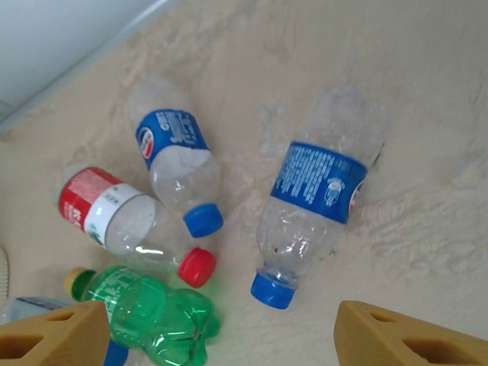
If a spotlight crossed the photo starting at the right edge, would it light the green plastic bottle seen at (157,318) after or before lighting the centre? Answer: after
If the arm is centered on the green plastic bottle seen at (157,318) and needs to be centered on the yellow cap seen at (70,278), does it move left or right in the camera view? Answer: left
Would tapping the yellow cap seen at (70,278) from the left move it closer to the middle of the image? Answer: yes
